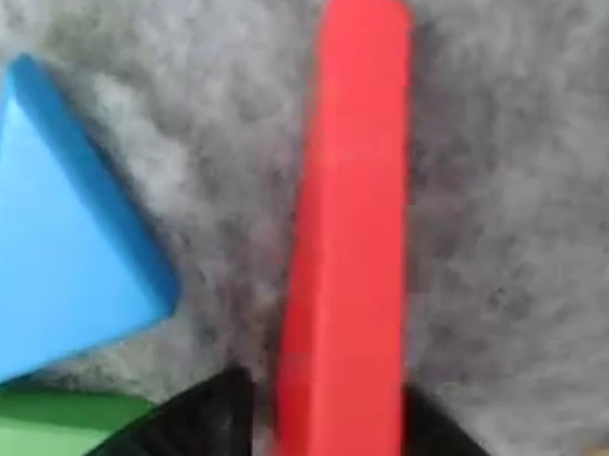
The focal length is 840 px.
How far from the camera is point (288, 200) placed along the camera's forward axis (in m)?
0.10

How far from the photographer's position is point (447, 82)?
9.2cm

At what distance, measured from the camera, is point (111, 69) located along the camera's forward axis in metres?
0.09

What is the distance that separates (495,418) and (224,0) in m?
0.07

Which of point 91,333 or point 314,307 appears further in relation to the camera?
point 91,333

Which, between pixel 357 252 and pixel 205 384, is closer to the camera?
pixel 357 252

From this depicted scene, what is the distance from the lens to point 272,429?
11.7 cm

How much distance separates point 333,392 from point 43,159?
0.04 metres

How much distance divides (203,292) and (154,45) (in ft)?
0.11

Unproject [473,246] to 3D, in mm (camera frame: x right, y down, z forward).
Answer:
(20, 2, 102)

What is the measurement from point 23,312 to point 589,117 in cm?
7.1

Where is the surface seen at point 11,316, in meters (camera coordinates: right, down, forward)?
(-0.037, 0.011, 0.104)

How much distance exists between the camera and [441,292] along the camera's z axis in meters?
0.11

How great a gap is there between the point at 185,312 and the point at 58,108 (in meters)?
0.03

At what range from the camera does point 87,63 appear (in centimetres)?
9.3

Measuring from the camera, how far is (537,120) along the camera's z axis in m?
0.09

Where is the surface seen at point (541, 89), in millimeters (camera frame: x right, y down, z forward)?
(26, -15, 92)

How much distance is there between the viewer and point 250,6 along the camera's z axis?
8.9 cm

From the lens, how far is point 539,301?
4.17 inches

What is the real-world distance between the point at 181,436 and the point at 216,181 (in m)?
0.03

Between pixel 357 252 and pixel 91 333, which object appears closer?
pixel 357 252
